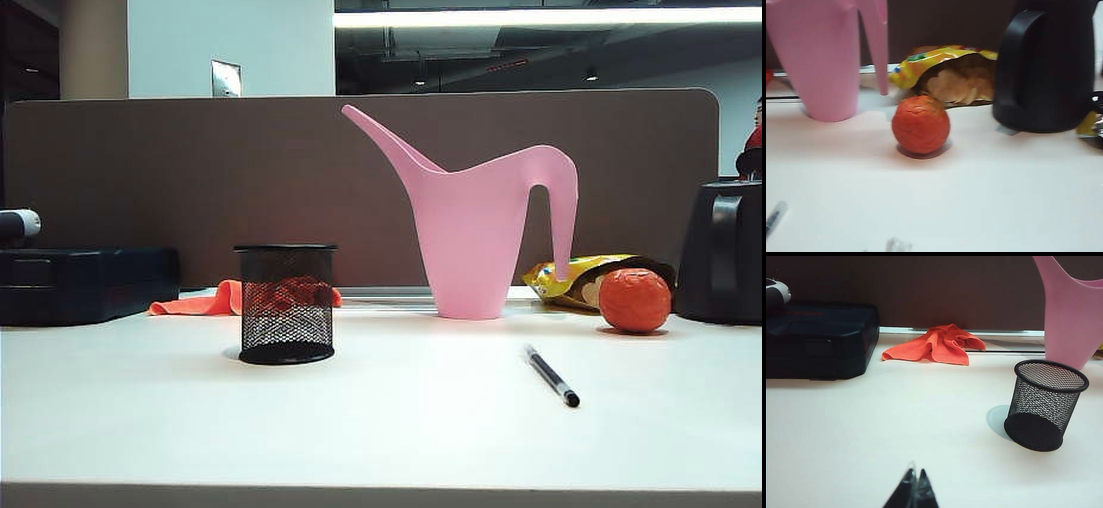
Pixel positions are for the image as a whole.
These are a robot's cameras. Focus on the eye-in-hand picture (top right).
Prompt: distance camera the orange ball @ (920, 124)
Give it in centimeters. Tell me briefly.
Response: The orange ball @ (920, 124) sits about 37.4 cm away.

Prompt: What gripper opening do I need for the orange ball @ (920, 124) (centimeters)? Tell me briefly.
Response: About 7.2 cm across.

Prompt: Which one is deeper in the image, the opened yellow chip bag @ (948, 72) or the black jug @ (1042, 59)? Tell me briefly.
Response: The opened yellow chip bag is further.

Prompt: Estimate the true distance between the black jug @ (1042, 59) and the orange ball @ (920, 124). Give it in centimeters. Tell me briefly.
Response: It's about 16.5 cm.

